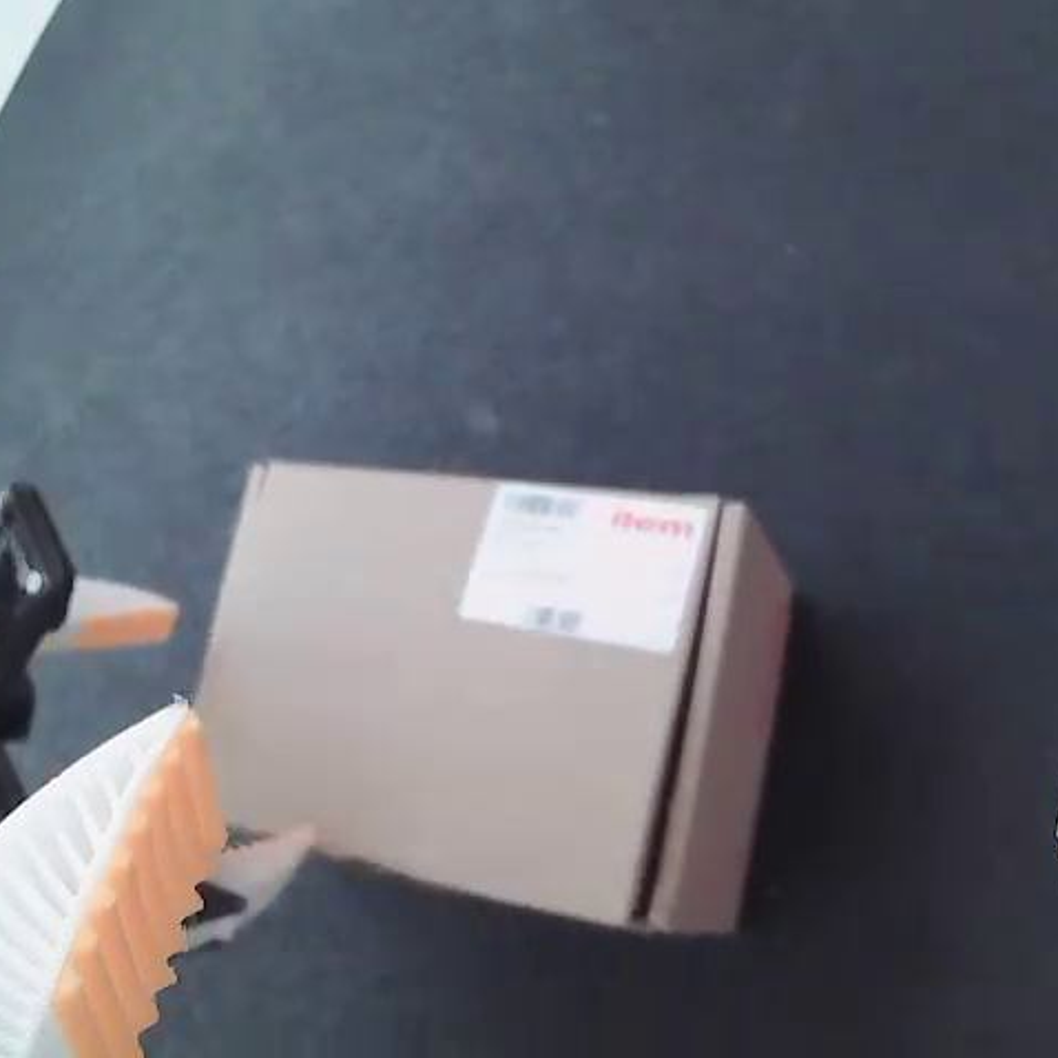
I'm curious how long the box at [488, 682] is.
Roughly 19.5 centimetres at its longest.
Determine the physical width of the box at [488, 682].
Roughly 12.5 centimetres.
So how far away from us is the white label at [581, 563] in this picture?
That's 36.0 centimetres.
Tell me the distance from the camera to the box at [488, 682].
About 35.8 centimetres from the camera.
